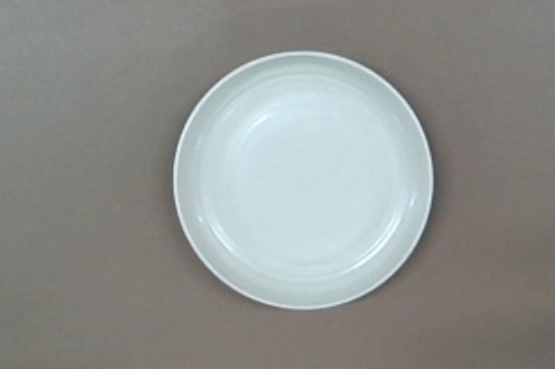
The pale round plate is how far from the camera?
Answer:
21.7 in
Let's figure out how wide the pale round plate is.
Answer:
7.8 in
